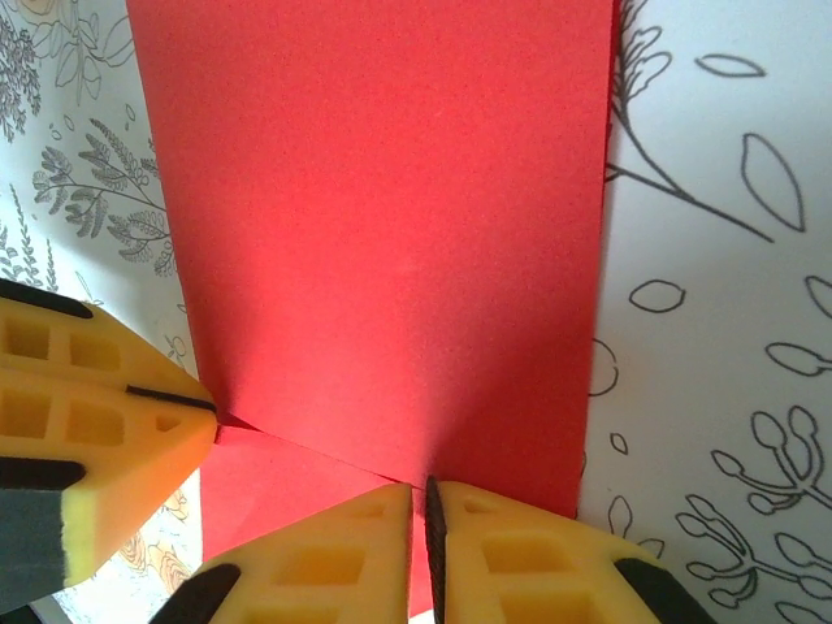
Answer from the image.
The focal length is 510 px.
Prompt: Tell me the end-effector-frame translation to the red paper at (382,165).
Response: 0.3 inches left / 2.3 inches up / 0.6 inches forward

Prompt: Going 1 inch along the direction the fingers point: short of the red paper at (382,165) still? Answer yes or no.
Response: no

